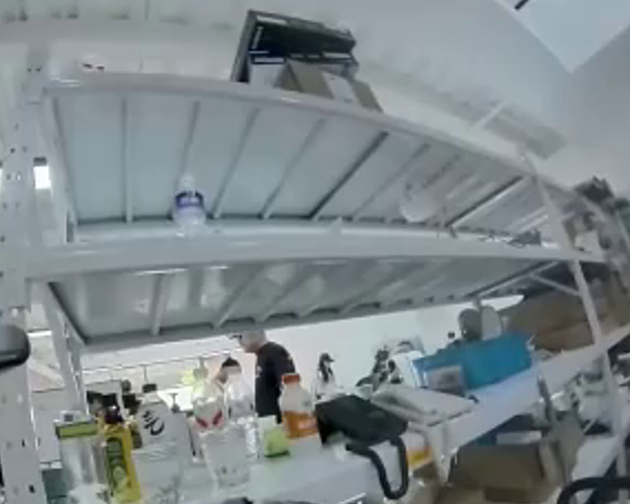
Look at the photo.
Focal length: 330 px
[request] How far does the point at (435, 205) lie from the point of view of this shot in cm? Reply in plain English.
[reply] 140 centimeters, roughly.
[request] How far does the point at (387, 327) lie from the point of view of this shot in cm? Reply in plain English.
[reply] 448 centimeters, roughly.
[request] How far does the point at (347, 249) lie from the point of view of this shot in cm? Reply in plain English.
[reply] 68 centimeters, roughly.
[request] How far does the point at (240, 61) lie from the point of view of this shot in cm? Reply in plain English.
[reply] 106 centimeters, roughly.
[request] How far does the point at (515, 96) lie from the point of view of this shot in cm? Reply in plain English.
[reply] 206 centimeters, roughly.
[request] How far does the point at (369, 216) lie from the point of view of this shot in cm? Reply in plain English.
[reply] 163 centimeters, roughly.
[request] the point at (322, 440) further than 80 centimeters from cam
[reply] No
